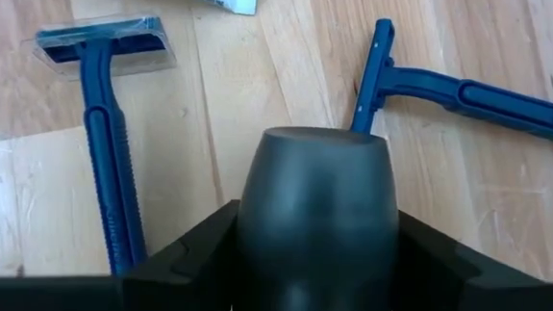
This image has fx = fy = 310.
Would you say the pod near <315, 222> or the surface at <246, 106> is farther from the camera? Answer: surface at <246, 106>
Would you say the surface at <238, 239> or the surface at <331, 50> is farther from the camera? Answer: surface at <331, 50>
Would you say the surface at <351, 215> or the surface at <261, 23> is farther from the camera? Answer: surface at <261, 23>
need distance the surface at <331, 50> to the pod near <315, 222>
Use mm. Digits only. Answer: 69
